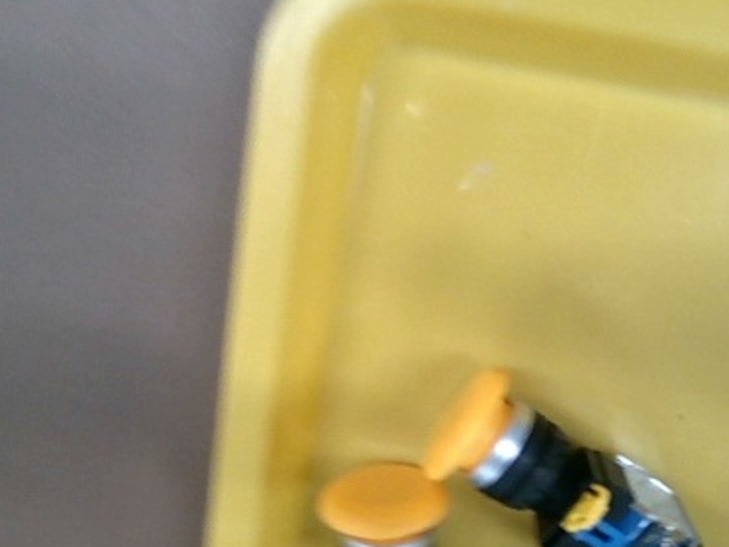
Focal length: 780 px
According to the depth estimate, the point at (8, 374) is 26.8cm from the camera.
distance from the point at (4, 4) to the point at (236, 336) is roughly 12.3cm
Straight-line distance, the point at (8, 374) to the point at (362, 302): 12.5cm.
